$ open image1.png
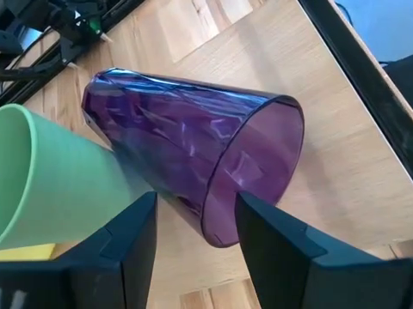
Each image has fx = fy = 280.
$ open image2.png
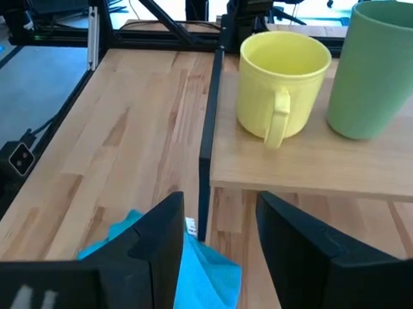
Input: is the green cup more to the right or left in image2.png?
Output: right
